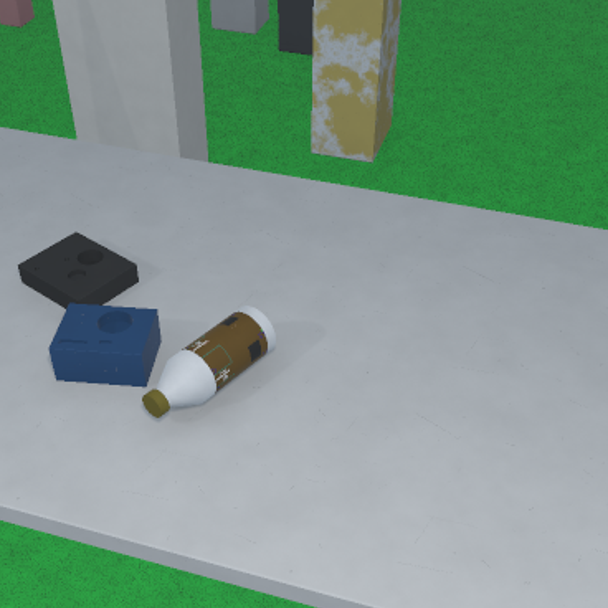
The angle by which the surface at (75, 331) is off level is 1°.
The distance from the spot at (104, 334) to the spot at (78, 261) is 18.5 cm.
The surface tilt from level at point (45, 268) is 1°.
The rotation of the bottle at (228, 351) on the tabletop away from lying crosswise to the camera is 51°.
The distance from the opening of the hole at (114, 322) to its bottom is 1.6 cm.
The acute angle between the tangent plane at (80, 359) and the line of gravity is 1°.
